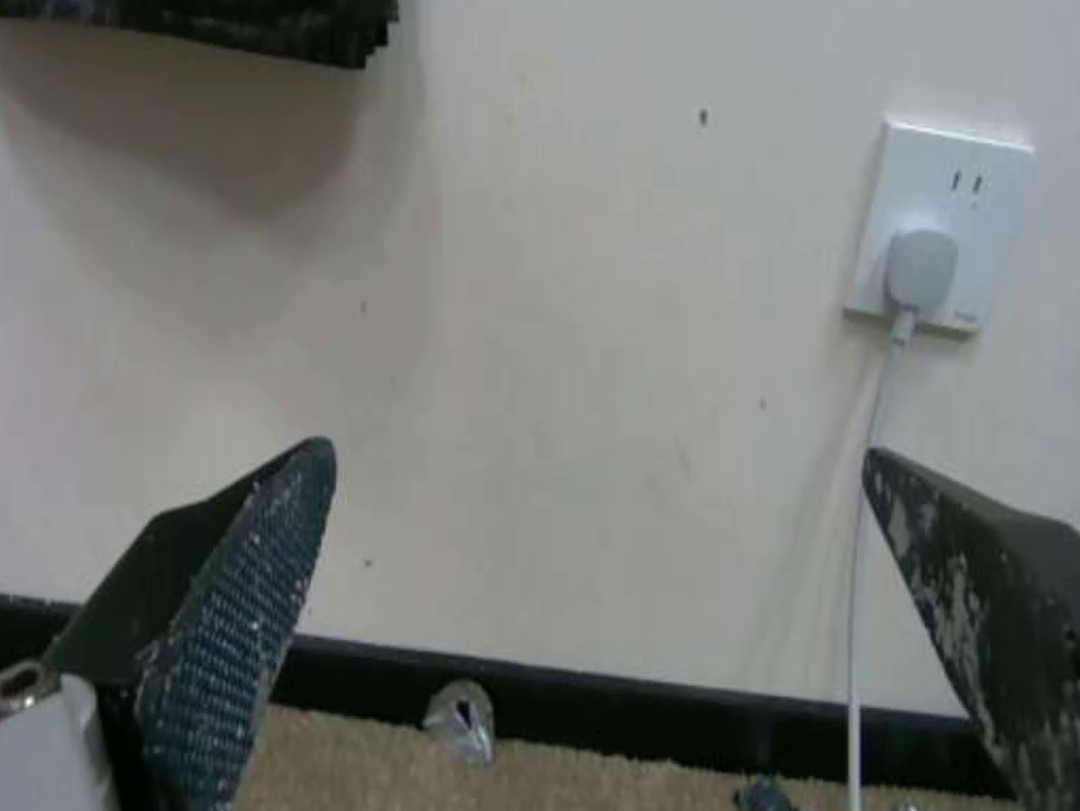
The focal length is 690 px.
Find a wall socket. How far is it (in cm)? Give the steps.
Location: (987, 231)
Endpoints: (867, 212), (1012, 244)
Span in the image = sqrt((1012 - 867)^2 + (244 - 212)^2) = 148 px
True span: about 11.2 cm
Distance from the camera = focal length * true span / span in the image = 690 * 11.2 / 148 = 52.2 cm
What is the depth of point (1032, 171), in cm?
47.8
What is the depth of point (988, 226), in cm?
49.5
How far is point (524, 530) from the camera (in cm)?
59.7
